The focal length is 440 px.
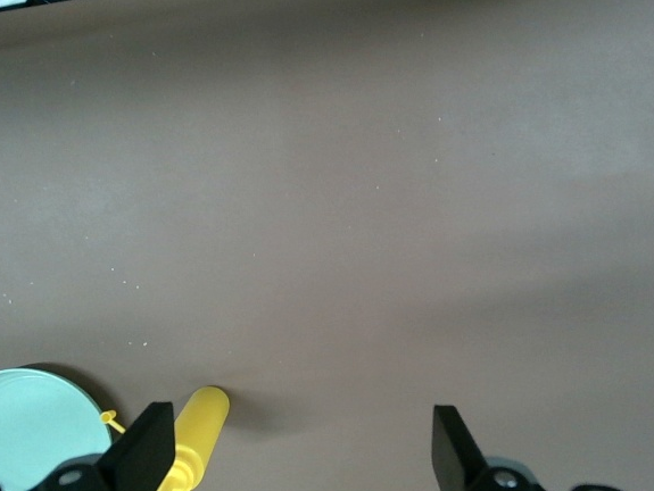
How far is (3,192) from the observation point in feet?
1.676

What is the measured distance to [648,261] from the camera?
19.75 inches

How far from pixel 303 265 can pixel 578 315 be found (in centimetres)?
33.0

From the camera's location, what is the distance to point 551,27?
19.00 inches

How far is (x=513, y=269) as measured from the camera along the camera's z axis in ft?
1.659

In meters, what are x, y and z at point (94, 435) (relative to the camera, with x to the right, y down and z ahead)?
(-0.278, 0.228, 0.525)

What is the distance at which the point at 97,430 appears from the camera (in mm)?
523

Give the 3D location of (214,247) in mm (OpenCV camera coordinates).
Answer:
(-129, 2, 511)

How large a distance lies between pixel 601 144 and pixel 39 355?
701 millimetres

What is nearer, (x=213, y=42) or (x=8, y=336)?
(x=213, y=42)

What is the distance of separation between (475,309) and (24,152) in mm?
550

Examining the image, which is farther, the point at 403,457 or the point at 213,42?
the point at 403,457

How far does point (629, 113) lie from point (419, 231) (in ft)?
0.893

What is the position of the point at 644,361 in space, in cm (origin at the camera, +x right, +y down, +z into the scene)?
(38.1, 14.0, 51.2)

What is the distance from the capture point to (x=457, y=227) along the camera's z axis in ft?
1.650

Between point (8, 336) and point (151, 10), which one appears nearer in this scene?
point (151, 10)

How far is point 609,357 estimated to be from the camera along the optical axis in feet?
1.680

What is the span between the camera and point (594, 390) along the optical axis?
51.6 centimetres

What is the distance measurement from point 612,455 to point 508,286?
9.89 inches

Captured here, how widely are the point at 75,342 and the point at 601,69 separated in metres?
0.683

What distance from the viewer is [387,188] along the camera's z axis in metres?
0.501
